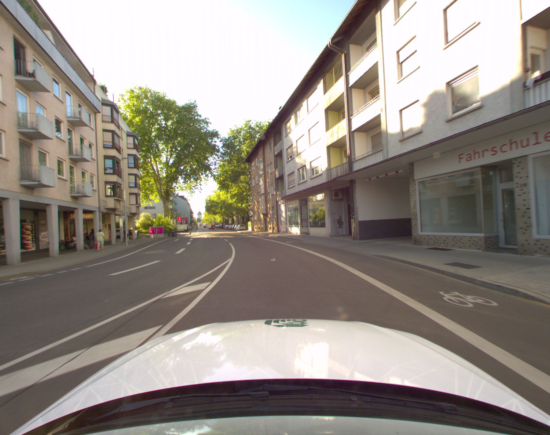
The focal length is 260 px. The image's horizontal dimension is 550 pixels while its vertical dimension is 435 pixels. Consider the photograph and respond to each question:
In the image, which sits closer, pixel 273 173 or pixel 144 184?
pixel 273 173

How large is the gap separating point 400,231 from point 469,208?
4.23m

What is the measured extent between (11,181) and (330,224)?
18756mm

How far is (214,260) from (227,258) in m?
0.51

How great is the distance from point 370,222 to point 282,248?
253 inches

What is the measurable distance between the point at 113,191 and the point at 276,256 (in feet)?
87.6

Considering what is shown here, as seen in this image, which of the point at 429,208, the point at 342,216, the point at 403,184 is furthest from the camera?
the point at 342,216

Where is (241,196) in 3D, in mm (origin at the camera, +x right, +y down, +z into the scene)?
(-6484, -4001, 51231)

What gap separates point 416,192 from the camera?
37.6 ft

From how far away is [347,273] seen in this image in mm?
6967

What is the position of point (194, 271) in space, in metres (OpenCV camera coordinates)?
(-2.46, 1.63, 8.04)

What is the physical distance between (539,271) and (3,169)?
21.2 meters

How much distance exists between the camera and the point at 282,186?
107 ft

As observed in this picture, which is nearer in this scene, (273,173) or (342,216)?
(342,216)

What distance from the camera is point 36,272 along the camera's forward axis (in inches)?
426

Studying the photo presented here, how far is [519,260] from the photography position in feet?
22.2

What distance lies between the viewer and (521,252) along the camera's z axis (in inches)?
301

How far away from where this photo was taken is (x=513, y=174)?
7790 millimetres

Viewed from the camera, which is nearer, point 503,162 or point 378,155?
point 503,162

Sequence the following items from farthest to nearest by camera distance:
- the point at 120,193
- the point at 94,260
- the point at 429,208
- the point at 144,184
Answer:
1. the point at 144,184
2. the point at 120,193
3. the point at 94,260
4. the point at 429,208

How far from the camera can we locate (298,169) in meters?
25.7

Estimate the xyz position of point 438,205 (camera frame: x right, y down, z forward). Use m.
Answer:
(7.54, -0.56, 11.80)

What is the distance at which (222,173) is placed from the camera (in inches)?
2190
